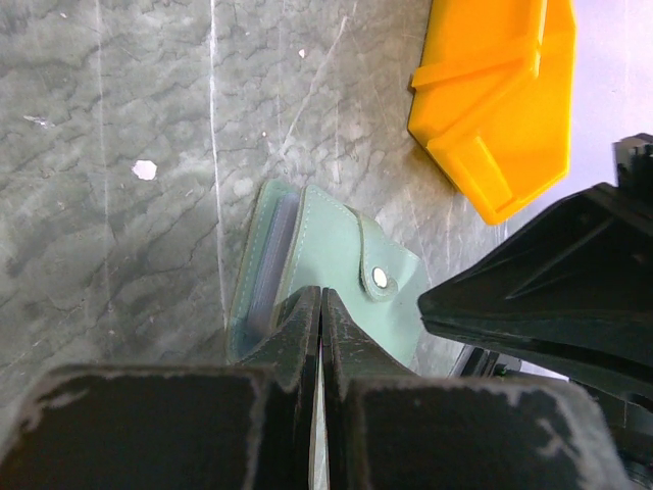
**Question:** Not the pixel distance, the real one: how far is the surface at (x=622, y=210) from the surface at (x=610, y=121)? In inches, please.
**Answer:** The distance is about 17.3 inches.

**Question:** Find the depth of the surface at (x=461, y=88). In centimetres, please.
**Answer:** Its depth is about 23.8 centimetres.

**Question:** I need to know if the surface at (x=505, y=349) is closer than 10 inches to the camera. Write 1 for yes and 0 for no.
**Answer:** 1

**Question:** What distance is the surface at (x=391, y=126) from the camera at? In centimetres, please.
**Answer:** Maybe 24.7 centimetres.

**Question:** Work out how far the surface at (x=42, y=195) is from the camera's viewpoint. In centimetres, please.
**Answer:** Looks like 10.6 centimetres.

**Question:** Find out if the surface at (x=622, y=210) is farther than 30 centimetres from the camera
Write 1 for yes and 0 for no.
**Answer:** 0

